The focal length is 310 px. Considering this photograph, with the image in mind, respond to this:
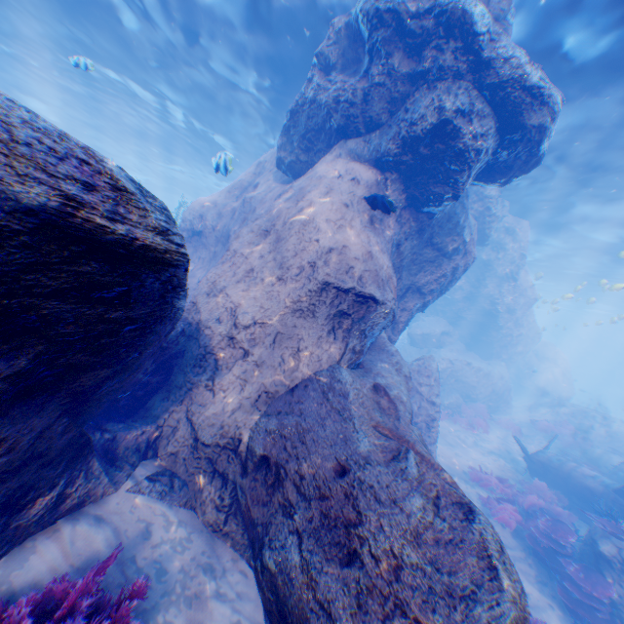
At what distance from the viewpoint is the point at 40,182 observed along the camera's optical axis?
1.85 metres

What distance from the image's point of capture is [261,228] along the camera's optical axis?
7074 millimetres

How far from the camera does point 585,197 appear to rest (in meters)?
15.2

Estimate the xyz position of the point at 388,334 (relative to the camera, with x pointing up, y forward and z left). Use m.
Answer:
(-0.72, 9.79, -2.40)

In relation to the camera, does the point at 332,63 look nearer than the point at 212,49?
Yes

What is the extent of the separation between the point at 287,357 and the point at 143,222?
12.2ft

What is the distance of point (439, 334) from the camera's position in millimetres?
21859

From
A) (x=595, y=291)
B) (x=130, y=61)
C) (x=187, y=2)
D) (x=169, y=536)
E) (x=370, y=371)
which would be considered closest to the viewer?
(x=169, y=536)

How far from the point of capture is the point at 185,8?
10.3 meters

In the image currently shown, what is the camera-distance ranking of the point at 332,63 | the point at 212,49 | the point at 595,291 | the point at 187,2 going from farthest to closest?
the point at 595,291 > the point at 212,49 > the point at 187,2 > the point at 332,63

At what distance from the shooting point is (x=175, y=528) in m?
4.36

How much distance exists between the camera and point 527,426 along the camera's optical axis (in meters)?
20.3

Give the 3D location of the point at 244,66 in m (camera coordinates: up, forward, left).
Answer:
(9.78, 12.44, 2.70)

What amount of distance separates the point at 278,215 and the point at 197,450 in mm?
5016

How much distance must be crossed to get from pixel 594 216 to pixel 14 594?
24.0 metres

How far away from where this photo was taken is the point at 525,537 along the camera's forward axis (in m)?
10.1

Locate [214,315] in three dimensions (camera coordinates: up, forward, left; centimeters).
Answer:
(-7, 601, 189)

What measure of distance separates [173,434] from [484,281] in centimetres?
2085

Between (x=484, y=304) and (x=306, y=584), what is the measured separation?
21.5 metres

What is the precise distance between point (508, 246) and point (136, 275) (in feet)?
71.5

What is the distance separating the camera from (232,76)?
43.5 ft

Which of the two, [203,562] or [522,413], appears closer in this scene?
[203,562]

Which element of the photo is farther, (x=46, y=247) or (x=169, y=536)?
(x=169, y=536)
